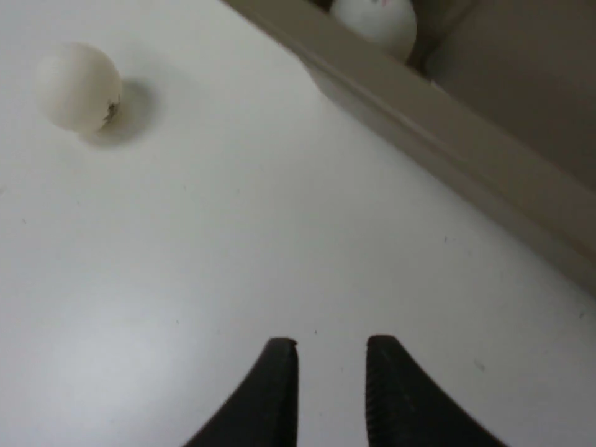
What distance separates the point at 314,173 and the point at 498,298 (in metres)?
0.095

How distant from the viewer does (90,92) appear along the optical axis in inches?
10.16

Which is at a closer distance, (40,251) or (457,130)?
(457,130)

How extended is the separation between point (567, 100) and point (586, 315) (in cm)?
9.3

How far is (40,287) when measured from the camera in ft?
0.844

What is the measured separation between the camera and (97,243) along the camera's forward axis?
0.260 m

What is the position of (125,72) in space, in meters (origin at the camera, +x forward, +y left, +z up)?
(0.294, 0.088, 0.078)

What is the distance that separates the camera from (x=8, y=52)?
315mm

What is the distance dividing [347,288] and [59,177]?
15.2 cm

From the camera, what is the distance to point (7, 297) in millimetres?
258

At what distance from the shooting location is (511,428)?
0.202m

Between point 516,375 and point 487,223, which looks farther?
point 487,223

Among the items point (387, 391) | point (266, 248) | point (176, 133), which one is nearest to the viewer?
point (387, 391)

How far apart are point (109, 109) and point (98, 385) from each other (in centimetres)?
12.8

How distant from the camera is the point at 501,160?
13.7 cm

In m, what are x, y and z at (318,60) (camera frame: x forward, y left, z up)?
(0.162, -0.006, 0.047)

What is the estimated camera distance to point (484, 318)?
217mm

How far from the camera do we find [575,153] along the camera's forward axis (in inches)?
9.16

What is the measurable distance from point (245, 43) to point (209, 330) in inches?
5.70

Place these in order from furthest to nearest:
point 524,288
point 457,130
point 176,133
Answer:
point 176,133 > point 524,288 > point 457,130

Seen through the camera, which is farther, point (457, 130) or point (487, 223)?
point (487, 223)

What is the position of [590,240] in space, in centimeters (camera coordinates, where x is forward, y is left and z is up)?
(12.8, -6.7, -0.4)

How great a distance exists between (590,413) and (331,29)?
6.30 inches
